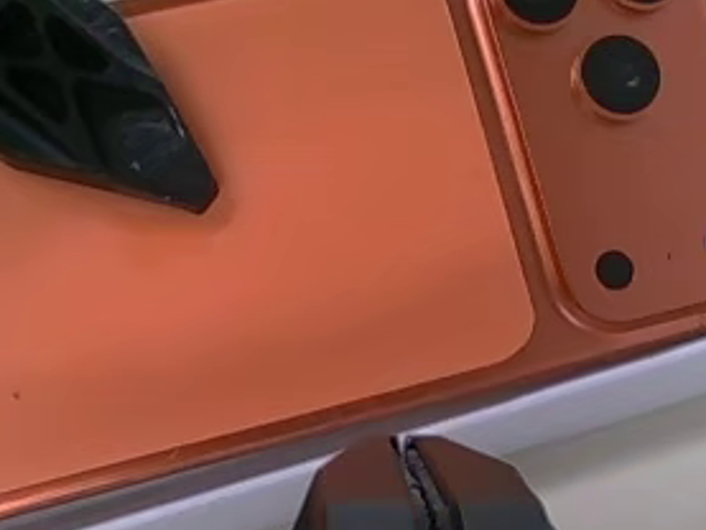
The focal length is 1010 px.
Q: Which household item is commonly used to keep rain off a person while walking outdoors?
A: An umbrella
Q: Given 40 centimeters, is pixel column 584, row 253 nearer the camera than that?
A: Yes.
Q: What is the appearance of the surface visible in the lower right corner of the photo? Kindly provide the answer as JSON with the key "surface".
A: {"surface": "a plain, pale, off-white surface"}
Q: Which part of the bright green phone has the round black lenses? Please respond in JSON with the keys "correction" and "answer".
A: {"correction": "The phone is orange, not bright green.", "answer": "The lenses are on the raised camera section at the right of the view."}
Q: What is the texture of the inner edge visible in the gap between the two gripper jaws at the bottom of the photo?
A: Rough and ridged
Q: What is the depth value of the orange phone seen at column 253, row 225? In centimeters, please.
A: About 16.3 centimeters.
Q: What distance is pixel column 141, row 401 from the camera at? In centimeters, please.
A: About 15.3 centimeters.
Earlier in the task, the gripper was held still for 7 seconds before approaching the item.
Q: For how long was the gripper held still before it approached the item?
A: The gripper was held still for 7 seconds.
